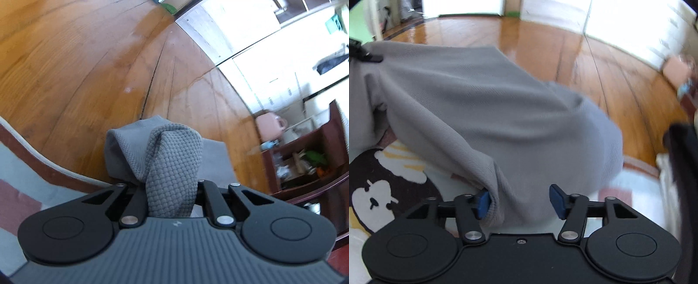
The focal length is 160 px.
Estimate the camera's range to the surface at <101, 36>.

12.7 in

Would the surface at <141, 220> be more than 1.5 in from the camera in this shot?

Yes

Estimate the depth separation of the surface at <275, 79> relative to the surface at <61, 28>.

36.4 in

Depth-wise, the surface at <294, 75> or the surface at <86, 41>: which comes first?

The surface at <86, 41>

